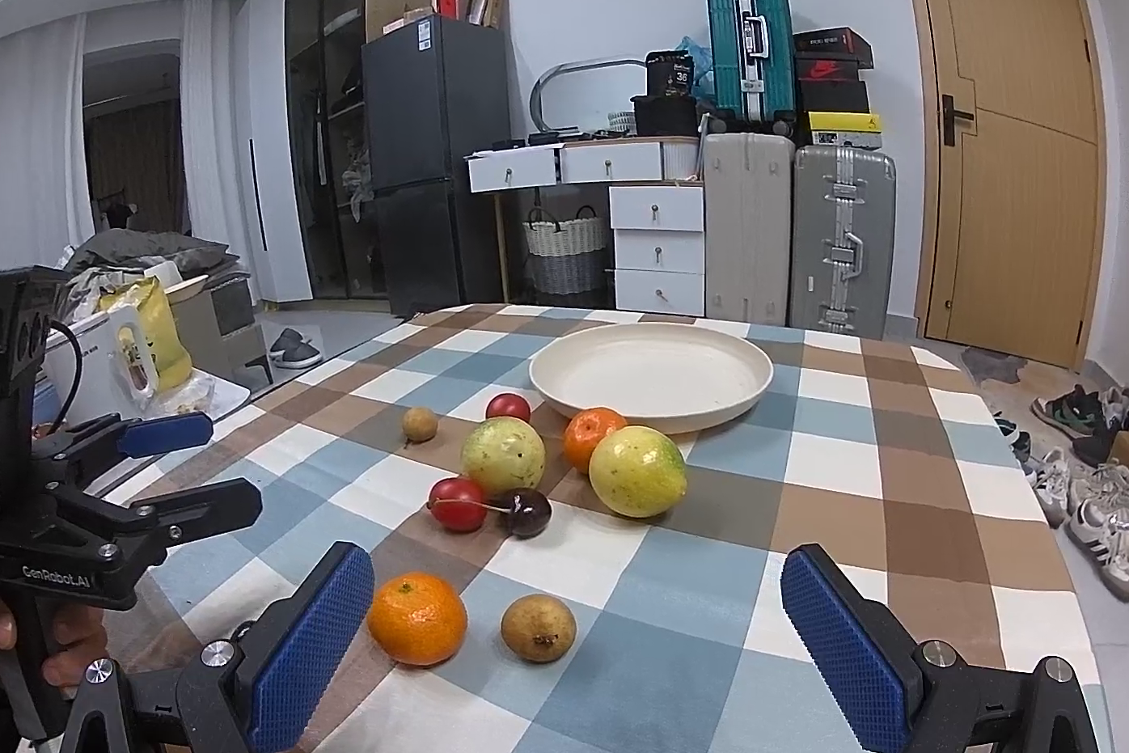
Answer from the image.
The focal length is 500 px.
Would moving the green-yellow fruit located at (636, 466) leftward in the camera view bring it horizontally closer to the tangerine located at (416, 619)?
Yes.
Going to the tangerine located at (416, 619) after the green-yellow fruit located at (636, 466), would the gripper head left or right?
Left.
